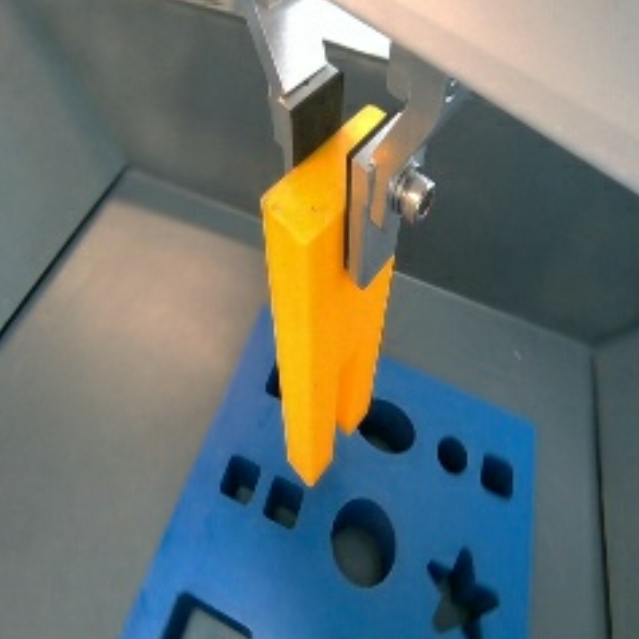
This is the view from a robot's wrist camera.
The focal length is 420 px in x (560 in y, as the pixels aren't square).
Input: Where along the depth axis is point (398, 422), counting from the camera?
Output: 13.1 inches
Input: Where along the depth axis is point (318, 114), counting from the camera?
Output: 5.2 inches
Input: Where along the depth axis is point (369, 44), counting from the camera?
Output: 15.2 inches
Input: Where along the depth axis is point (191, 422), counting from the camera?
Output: 14.1 inches
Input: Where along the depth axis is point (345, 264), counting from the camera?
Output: 5.7 inches
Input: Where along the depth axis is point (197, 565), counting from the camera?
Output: 10.4 inches
